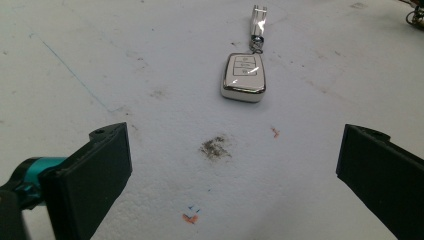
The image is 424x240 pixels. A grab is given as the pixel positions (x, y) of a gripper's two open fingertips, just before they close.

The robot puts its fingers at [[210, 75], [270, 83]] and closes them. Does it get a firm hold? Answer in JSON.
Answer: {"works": true}

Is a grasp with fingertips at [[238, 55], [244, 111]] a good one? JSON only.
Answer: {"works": true}

